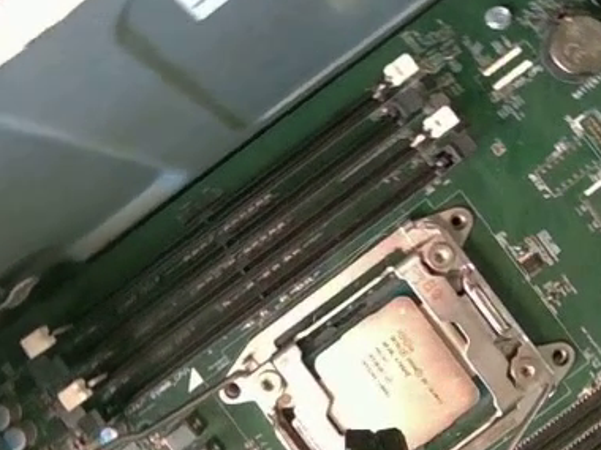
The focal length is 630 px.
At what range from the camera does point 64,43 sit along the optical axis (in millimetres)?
92

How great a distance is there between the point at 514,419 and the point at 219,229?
0.382ft

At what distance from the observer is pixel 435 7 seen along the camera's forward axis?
207 millimetres

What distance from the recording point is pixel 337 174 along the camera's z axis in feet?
0.68

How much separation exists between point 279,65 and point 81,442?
0.471 ft

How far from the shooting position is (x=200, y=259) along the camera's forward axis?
21.1 cm

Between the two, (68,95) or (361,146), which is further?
(361,146)

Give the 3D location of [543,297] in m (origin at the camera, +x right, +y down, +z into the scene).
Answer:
(0.081, 0.024, 0.203)

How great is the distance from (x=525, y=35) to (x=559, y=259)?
7.6 centimetres

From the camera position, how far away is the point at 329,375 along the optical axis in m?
0.20

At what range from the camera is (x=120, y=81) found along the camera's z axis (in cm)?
11.6

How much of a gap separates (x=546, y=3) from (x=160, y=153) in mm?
136

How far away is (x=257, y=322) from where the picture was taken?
0.21 m

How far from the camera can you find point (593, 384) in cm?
20.1

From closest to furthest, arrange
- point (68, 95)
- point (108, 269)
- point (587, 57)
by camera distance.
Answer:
point (68, 95) → point (587, 57) → point (108, 269)

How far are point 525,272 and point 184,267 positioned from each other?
0.375 ft

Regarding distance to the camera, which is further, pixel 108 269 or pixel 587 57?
pixel 108 269

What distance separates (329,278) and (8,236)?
0.10 m

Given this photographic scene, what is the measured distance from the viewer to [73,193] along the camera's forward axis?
160 mm

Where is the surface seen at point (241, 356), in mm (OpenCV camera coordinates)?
(-20, 44, 212)

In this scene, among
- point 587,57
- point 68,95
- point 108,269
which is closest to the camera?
point 68,95

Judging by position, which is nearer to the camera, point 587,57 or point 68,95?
point 68,95

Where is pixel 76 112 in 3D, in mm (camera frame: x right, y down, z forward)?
(-41, -21, 117)
